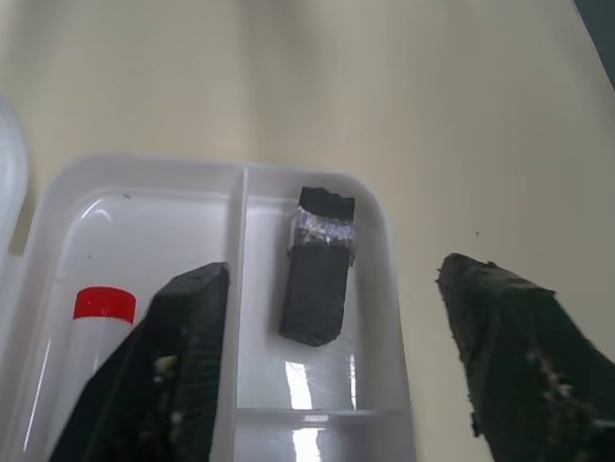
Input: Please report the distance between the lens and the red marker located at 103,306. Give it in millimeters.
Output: It's about 110 millimetres away.
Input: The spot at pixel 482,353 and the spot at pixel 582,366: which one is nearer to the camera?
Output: The closer one is the spot at pixel 582,366.
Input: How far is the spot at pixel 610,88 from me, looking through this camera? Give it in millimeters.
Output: About 195 millimetres from the camera.
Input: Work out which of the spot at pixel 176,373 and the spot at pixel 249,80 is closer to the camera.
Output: The spot at pixel 176,373, I think.
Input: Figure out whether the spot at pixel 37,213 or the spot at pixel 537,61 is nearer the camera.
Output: Closer: the spot at pixel 37,213
